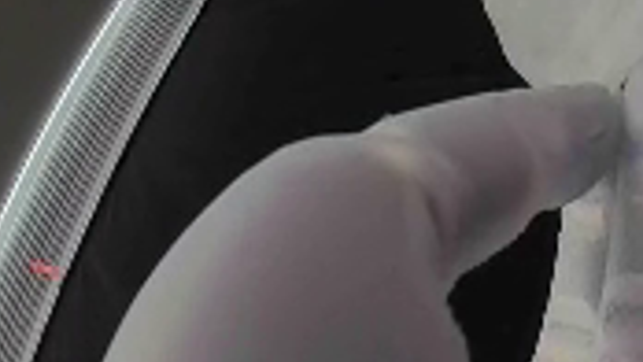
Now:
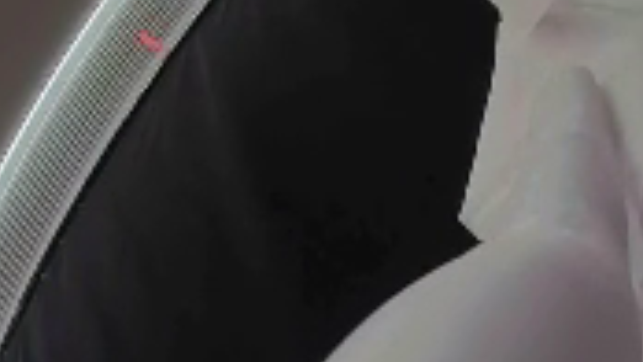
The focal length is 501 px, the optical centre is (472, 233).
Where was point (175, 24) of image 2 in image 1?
[66, 244]
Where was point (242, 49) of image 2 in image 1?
[138, 249]
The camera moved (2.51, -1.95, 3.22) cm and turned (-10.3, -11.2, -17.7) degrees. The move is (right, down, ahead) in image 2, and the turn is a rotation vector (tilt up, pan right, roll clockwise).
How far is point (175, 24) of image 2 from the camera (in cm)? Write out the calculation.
Same point in image 1: (66, 244)
Lens distortion: too large to triangulate
Depth ≈ 111.1 cm
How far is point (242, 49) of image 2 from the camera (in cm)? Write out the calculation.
Same point in image 1: (138, 249)
Lens distortion: too large to triangulate
Depth ≈ 101.0 cm
